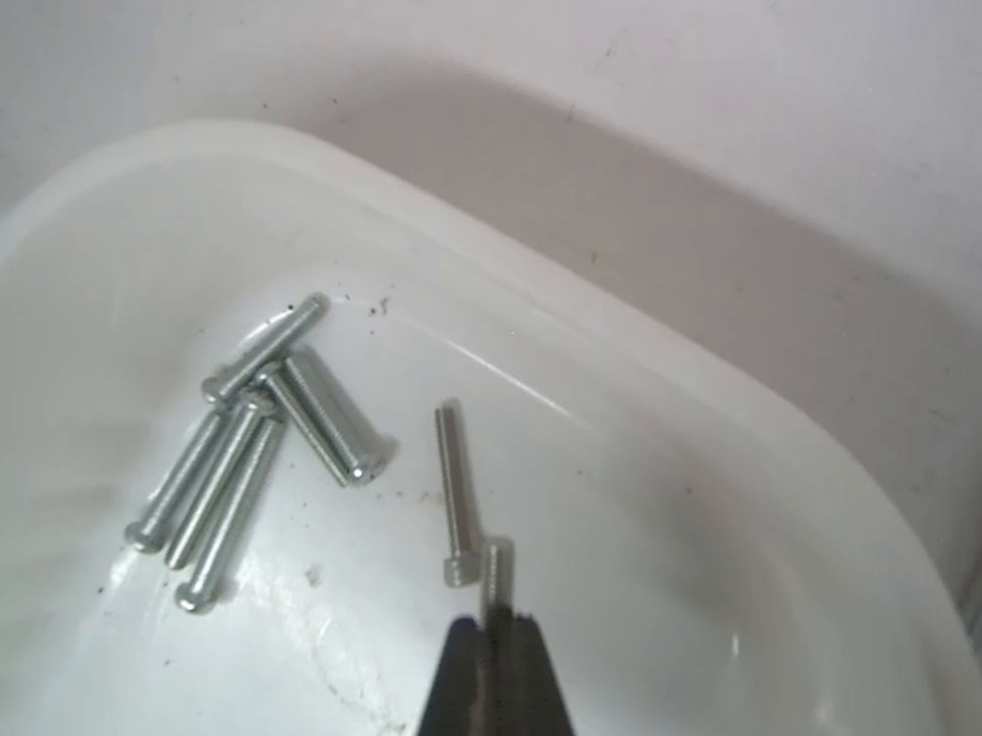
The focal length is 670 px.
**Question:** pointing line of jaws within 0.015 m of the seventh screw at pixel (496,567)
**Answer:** No.

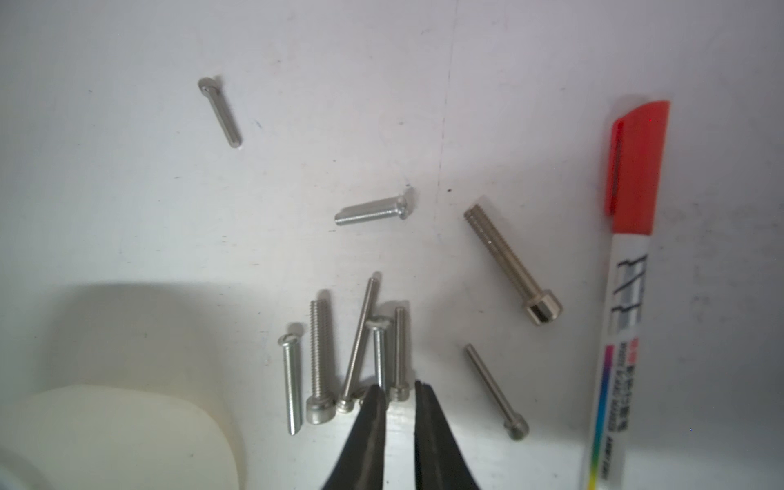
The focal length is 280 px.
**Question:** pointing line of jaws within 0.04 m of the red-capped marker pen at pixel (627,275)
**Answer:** No.

